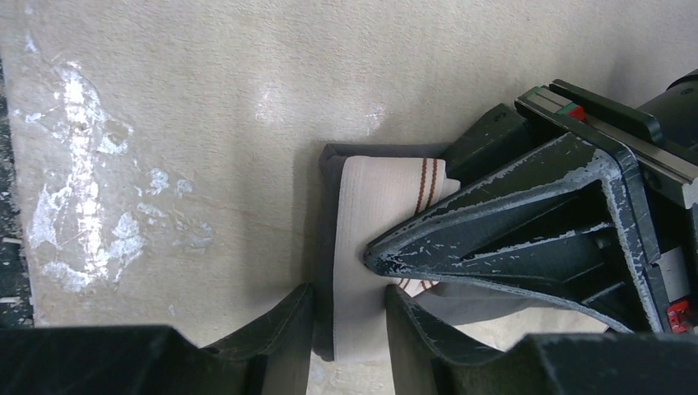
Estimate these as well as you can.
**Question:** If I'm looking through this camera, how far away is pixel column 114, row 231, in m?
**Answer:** 0.12m

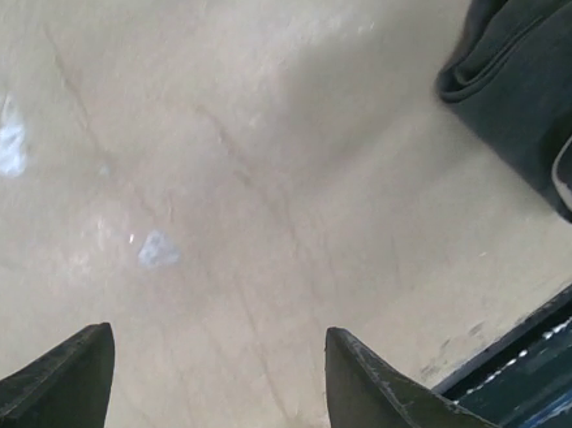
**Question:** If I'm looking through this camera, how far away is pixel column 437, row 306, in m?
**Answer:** 0.30m

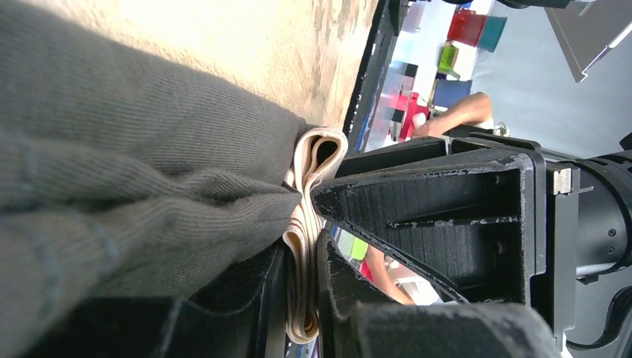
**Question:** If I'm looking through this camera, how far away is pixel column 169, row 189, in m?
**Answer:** 0.07m

